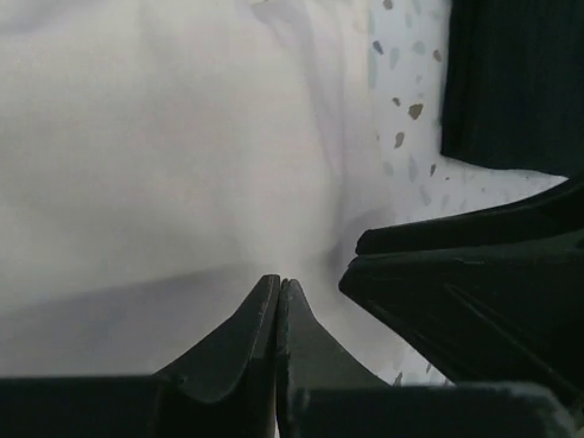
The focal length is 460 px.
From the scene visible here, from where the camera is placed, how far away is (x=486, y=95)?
336mm

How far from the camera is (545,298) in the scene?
139mm

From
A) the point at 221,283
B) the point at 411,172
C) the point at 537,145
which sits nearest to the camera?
the point at 221,283

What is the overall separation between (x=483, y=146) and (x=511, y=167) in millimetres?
59

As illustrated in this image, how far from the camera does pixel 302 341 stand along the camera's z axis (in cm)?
9.2

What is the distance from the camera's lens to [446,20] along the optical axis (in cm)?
34.4

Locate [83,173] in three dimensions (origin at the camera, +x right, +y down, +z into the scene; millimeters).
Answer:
(-69, -15, 154)

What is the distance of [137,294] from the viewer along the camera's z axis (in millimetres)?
173

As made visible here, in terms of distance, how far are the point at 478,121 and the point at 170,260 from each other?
258mm

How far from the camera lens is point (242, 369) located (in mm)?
78

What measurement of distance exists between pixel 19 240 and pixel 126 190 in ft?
0.12

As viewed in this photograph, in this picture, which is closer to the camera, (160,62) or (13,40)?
(13,40)

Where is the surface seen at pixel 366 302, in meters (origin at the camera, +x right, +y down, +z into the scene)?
(0.026, 0.029, 0.160)

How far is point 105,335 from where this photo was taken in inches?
6.59

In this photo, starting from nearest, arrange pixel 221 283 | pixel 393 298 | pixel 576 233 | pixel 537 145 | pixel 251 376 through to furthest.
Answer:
pixel 251 376 < pixel 576 233 < pixel 393 298 < pixel 221 283 < pixel 537 145

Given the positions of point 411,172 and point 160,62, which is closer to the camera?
point 160,62

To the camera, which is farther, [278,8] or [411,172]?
[411,172]

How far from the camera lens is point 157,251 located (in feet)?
0.57

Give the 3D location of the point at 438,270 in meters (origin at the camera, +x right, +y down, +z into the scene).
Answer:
(0.048, 0.017, 0.149)

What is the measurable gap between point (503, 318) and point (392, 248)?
5.7cm

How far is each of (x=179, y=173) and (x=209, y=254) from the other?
3.5 cm

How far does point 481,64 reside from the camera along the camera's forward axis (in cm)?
33.1

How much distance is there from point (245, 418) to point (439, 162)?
0.32 metres
